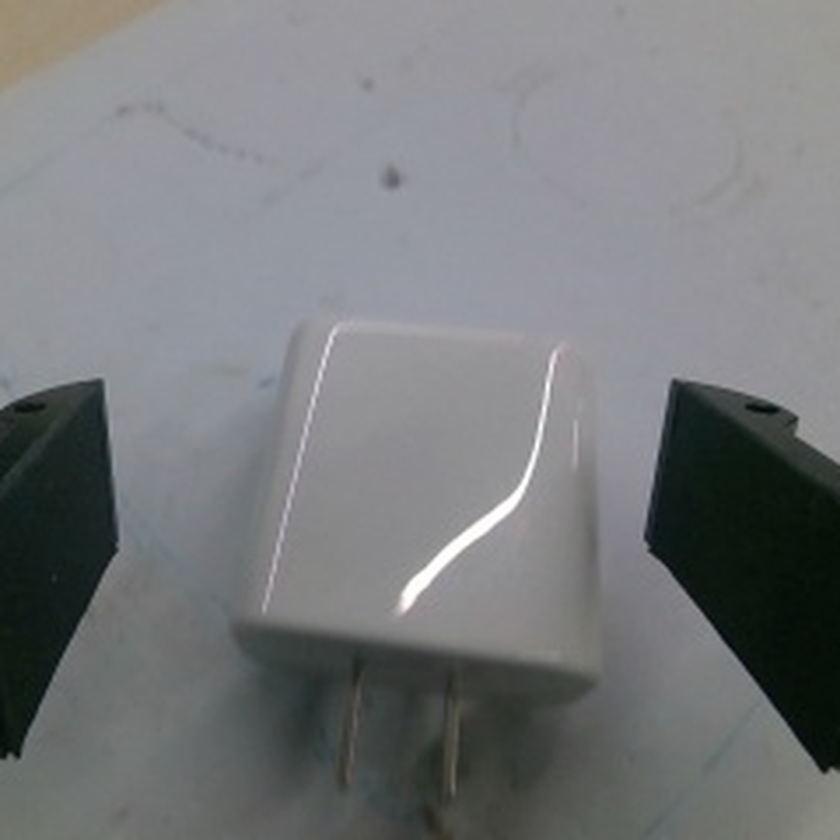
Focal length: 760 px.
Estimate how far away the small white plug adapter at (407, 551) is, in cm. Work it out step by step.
Actual span ≈ 4.4 cm
Endpoints: (256, 520), (595, 591)
Apparent span = sqrt((595 - 256)^2 + (591 - 520)^2) = 346 px
Depth = focal length * actual span / apparent span = 760 * 4.4 / 346 = 9.7 cm
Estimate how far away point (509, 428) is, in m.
0.105
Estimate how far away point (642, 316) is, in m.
0.148
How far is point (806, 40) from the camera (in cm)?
18.8
